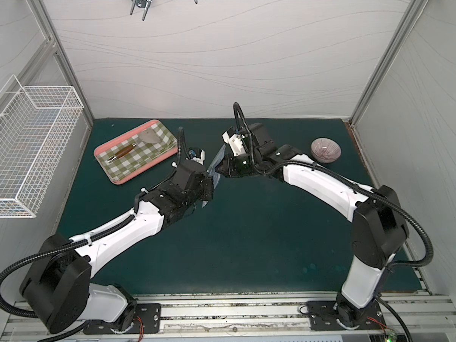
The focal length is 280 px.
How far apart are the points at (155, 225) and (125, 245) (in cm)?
7.6
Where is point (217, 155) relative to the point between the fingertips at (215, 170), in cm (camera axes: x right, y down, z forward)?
0.6, -4.5, 1.6
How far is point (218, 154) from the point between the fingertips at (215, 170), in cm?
5.2
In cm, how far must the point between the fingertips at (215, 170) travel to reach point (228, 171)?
11.1
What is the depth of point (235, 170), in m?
0.768
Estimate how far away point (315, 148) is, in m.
1.098
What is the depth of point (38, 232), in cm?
88.8
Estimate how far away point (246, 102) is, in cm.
121.5
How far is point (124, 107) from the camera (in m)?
1.214
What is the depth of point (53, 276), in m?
0.455
